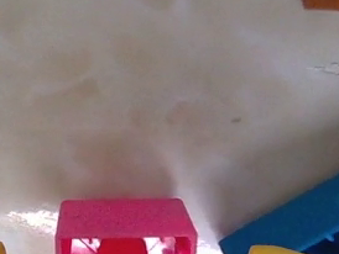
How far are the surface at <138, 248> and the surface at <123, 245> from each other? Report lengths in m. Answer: Looks like 0.004 meters.
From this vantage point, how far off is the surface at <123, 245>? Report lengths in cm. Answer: I'd say 11.5 centimeters.
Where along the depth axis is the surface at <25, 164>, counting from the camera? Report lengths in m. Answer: About 0.126 meters from the camera.
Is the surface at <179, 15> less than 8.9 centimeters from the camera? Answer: no
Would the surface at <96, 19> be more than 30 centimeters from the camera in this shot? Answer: no
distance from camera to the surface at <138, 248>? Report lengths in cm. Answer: 11.6 centimeters, roughly.
